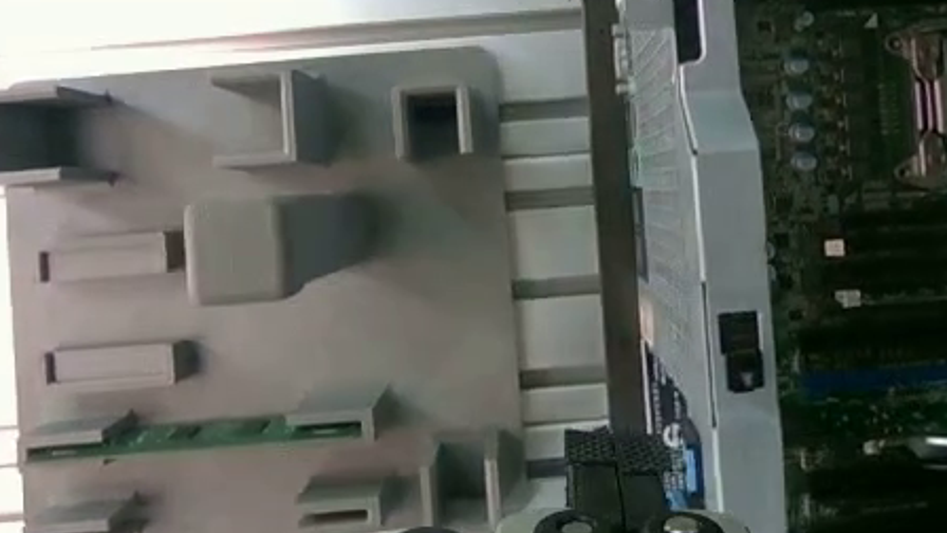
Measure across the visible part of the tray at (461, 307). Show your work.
True span: about 21.7 cm
Edge pixels: (13, 322), (512, 280)
Apparent span = sqrt((512 - 13)^2 + (322 - 280)^2) = 501 px
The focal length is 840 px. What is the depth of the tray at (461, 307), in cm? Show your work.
Depth = focal length * true span / apparent span = 840 * 21.7 / 501 = 36.4 cm
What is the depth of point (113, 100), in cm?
36.4
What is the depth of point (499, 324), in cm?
36.6
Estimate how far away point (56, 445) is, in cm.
33.6
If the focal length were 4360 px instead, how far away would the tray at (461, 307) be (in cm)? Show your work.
Depth = focal length * true span / apparent span = 4360 * 21.7 / 501 = 188.8 cm
